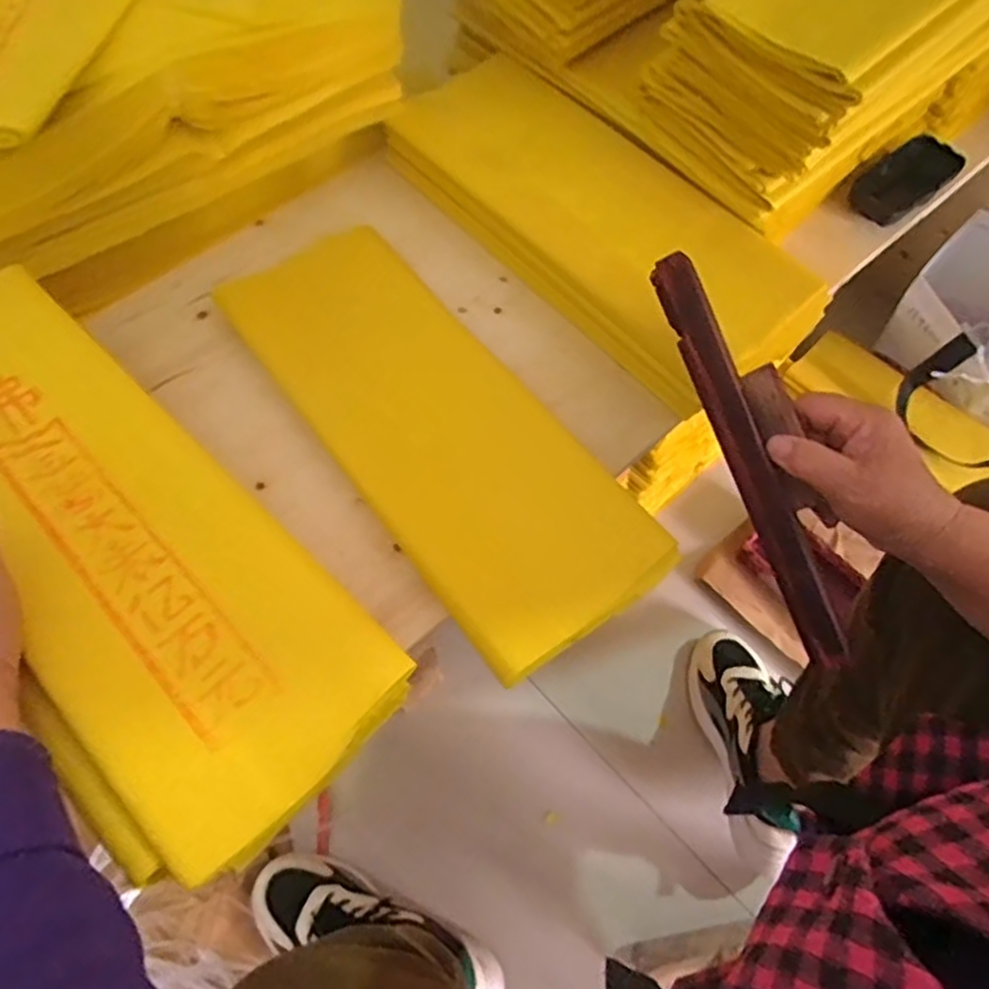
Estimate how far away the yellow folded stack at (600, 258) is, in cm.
55.7
